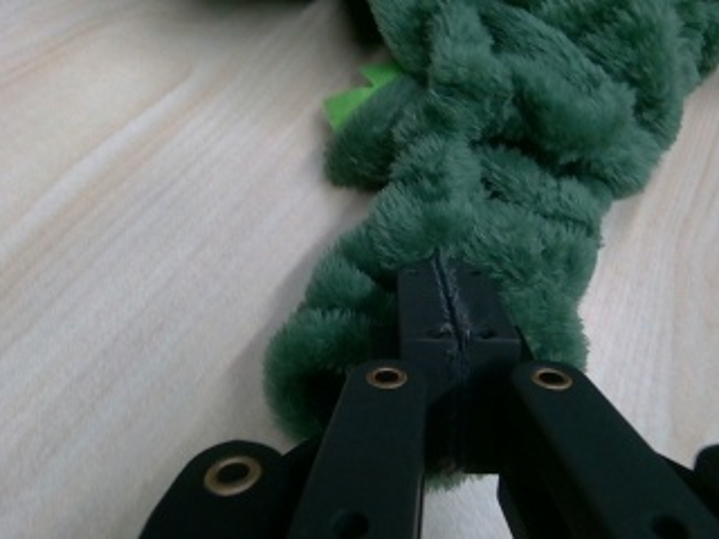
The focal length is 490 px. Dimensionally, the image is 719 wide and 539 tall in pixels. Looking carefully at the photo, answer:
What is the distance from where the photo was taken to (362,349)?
8.6 centimetres

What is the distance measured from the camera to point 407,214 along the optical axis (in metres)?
0.096

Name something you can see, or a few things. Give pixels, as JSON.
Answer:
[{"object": "bright green tag", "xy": [362, 93]}]

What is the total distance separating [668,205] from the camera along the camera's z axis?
0.483 ft

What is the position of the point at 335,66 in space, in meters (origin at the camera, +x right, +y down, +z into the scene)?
(-0.007, -0.061, 0.147)

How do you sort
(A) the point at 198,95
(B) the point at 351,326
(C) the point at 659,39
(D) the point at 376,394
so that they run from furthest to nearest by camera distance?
(A) the point at 198,95, (C) the point at 659,39, (B) the point at 351,326, (D) the point at 376,394

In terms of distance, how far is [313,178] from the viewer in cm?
12.9

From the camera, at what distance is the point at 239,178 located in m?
0.125

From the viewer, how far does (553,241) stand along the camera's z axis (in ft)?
0.324

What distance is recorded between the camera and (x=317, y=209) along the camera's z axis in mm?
125

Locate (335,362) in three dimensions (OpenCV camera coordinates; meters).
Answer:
(-0.004, 0.016, 0.085)

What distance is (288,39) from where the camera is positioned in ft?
0.485

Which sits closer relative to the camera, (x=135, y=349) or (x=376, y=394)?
(x=376, y=394)

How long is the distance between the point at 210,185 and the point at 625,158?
10.2cm

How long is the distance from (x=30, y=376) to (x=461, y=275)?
0.086 metres

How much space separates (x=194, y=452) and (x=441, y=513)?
0.164 feet

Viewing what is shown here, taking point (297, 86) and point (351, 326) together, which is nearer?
point (351, 326)

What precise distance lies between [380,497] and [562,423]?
2.5 centimetres
